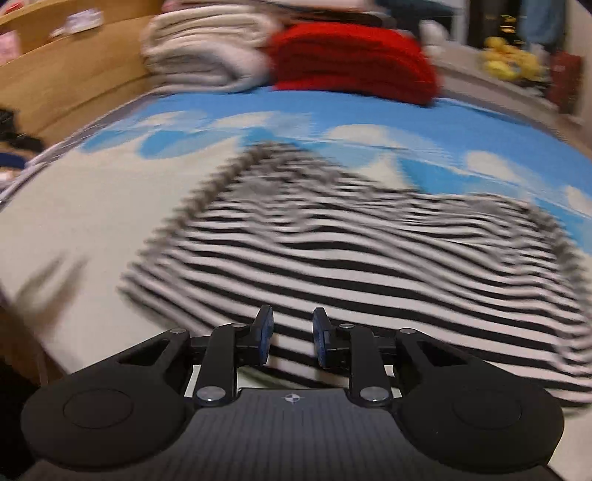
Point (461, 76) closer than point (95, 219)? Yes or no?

No.

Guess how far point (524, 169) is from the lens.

0.479 meters.

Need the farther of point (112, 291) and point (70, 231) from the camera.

Point (70, 231).

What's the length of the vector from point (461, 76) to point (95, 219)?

1.475 meters.

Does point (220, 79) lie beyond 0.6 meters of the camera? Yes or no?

Yes.

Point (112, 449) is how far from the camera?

0.033 meters.

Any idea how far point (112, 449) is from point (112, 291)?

0.286 meters.

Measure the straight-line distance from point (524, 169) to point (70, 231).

0.948 meters.

